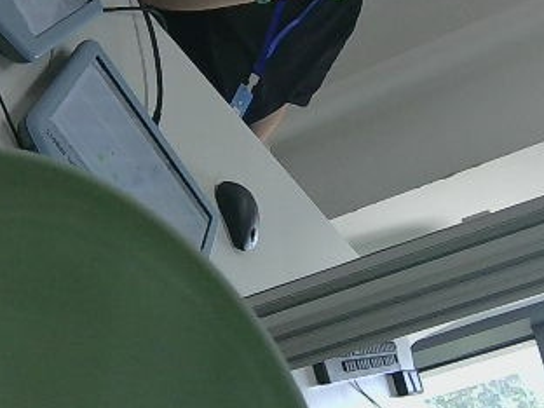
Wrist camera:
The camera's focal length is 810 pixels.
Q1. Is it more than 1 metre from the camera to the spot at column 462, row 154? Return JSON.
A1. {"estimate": true}

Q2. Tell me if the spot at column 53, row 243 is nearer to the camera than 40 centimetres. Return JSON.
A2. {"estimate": true}

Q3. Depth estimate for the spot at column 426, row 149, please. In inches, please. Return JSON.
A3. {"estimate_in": 99.7}

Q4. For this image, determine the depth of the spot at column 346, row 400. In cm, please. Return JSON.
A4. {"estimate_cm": 137.2}

